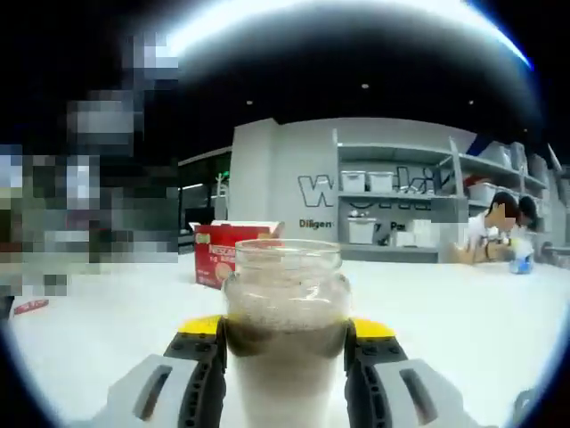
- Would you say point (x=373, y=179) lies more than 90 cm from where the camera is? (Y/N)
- Y
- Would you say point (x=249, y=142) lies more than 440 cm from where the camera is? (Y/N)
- N
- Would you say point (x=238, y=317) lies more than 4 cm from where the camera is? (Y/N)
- Y
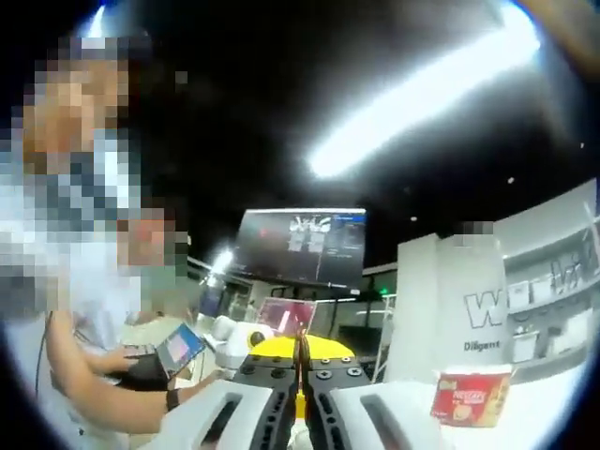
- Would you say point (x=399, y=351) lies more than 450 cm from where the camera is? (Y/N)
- N
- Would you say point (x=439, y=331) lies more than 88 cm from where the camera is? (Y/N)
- Y
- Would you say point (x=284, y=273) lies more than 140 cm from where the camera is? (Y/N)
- N
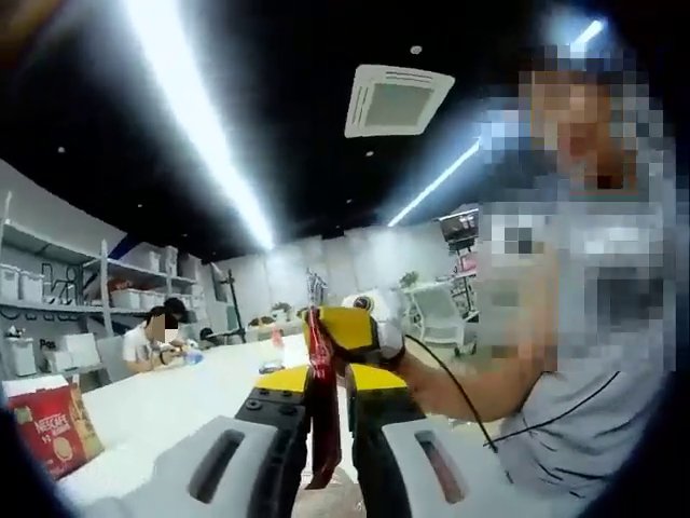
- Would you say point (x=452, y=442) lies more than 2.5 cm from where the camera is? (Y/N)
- Y
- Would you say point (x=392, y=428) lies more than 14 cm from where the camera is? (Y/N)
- N
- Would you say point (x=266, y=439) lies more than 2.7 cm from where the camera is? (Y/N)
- Y
